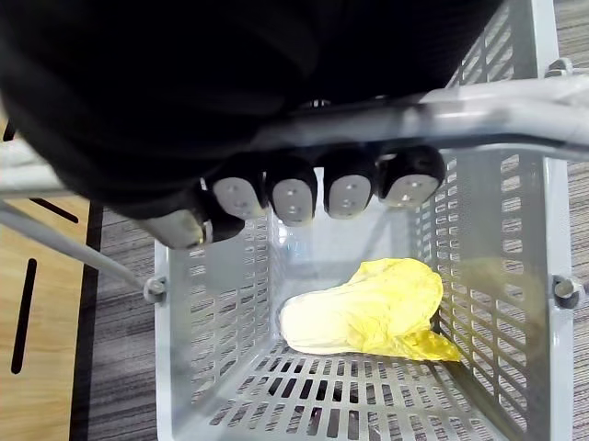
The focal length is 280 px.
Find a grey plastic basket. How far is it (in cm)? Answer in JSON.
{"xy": [256, 381], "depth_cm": 26.8}
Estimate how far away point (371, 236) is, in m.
0.384
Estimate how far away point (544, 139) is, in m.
0.067
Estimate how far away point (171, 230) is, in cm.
8.9
